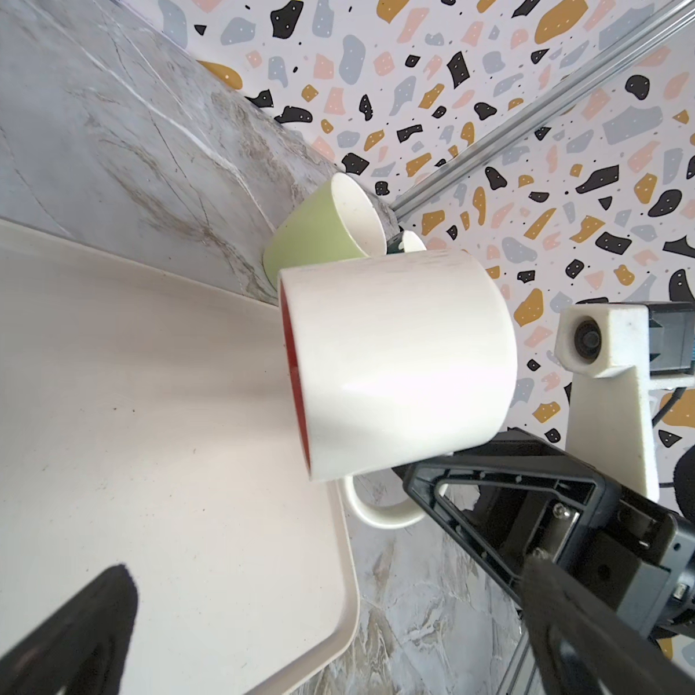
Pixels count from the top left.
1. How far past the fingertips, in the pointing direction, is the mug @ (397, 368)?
5.5 cm
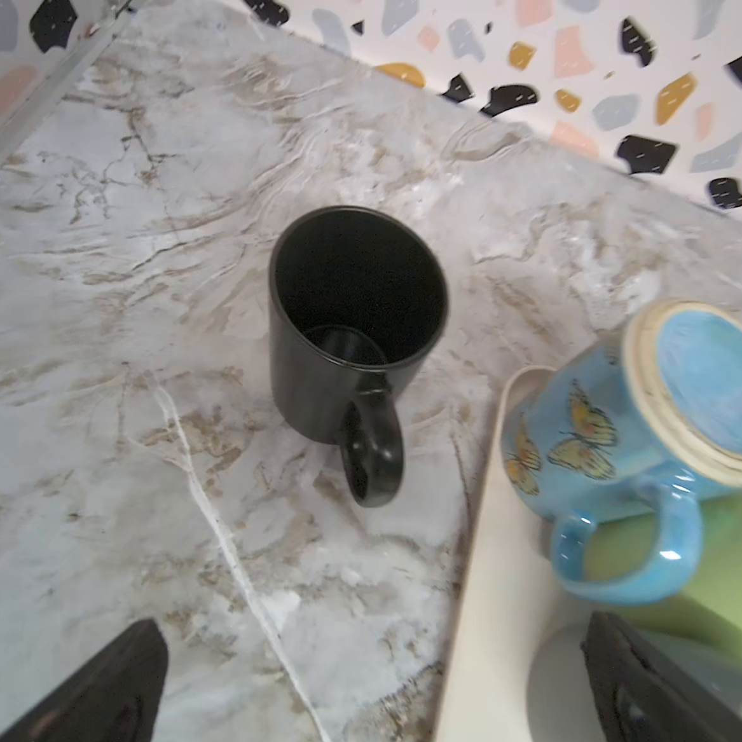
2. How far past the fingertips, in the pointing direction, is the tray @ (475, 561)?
11.5 cm
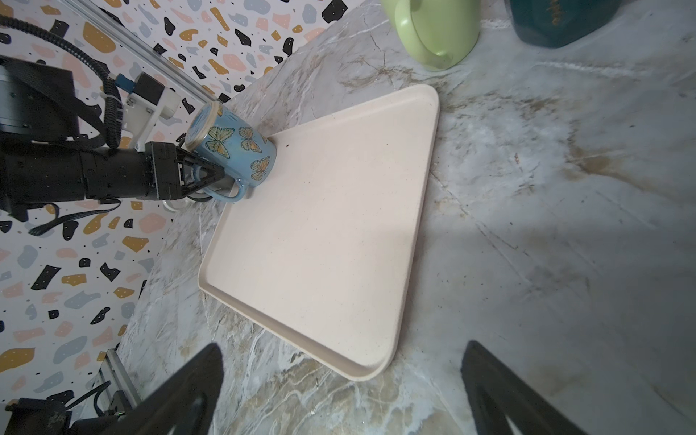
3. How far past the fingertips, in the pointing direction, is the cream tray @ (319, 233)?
18.4 cm
